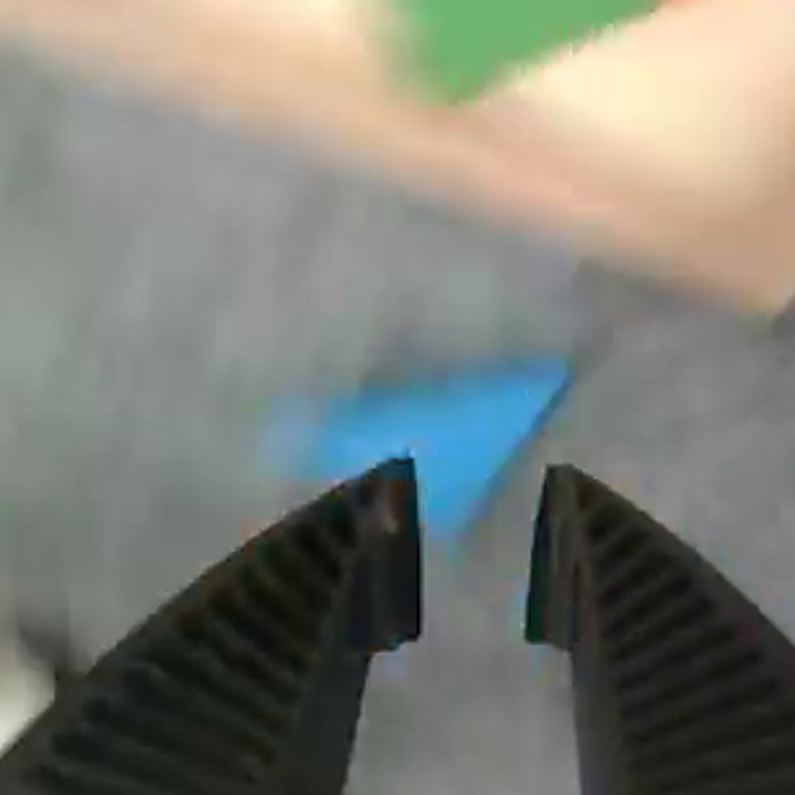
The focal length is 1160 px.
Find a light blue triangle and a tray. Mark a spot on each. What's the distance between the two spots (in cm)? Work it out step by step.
Light blue triangle: at (438, 425), depth ≈ 17.6 cm
Tray: at (700, 146), depth ≈ 16.0 cm
Offset in the image plane ≈ 5.4 cm
Depth offset = 17.6 - 16.0 = 1.6 cm
Distance = sqrt(offset in the image plane^2 + depth offset^2) = sqrt(5.4^2 + 1.6^2) = 5.6 cm
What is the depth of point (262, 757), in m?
0.086
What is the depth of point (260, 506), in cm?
19.0
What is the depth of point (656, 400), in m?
0.182
